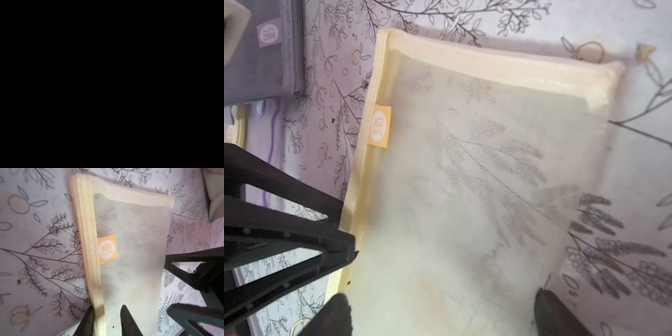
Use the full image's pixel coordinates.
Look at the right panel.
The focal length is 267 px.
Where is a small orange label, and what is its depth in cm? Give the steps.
Pixel: (380, 126)
Edges: (377, 146), (384, 106)
Size in pixels = √((384 - 377)² + (146 - 106)²) = 41 px
Actual size ≈ 2.2 cm
Depth = focal length × actual size / size in pixels = 267 × 2.2 / 41 = 14.3 cm
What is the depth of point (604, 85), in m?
0.09
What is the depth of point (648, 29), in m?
0.08
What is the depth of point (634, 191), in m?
0.08
